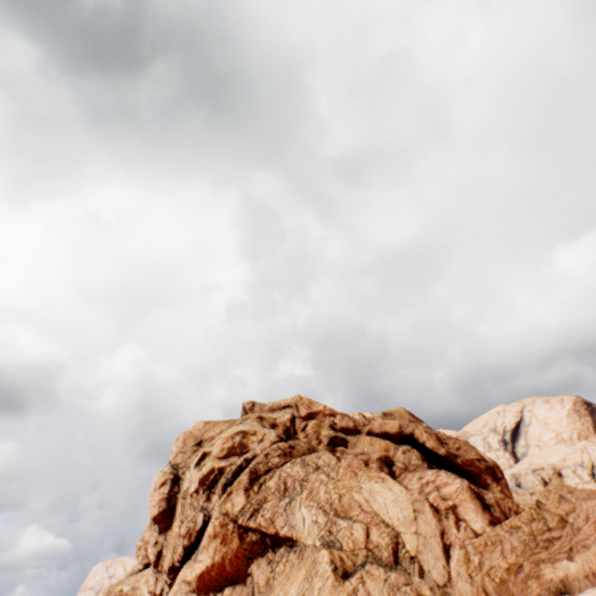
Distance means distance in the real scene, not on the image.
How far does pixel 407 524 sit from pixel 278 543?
828cm

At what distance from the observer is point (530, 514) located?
27.0 meters

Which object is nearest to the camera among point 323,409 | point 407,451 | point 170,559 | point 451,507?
point 170,559

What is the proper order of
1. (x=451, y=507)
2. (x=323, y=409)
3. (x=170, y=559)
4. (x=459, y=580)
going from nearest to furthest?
(x=459, y=580) → (x=170, y=559) → (x=451, y=507) → (x=323, y=409)

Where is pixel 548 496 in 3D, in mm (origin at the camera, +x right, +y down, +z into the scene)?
(16426, 13248, 27202)

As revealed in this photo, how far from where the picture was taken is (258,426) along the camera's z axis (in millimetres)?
34655

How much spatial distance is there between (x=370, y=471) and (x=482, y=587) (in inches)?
368

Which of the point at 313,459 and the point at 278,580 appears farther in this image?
the point at 313,459

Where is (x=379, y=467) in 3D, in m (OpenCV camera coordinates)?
(6.44, 13.58, 32.80)

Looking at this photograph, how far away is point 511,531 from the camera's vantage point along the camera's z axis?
84.4ft

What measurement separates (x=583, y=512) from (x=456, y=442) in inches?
825

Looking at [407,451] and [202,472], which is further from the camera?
[407,451]

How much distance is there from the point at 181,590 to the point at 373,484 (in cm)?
1351

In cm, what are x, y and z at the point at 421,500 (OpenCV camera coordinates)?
(842, 1409, 2844)

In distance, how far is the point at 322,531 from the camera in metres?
25.6

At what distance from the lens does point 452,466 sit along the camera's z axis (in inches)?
1433

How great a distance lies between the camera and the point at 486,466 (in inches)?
1611

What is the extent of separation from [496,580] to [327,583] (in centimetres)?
942

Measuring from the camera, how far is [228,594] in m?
24.5

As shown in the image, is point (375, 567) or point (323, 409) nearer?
point (375, 567)

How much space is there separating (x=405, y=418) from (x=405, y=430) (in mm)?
9110

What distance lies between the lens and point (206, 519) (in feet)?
90.3

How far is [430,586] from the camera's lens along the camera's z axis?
23.2 m
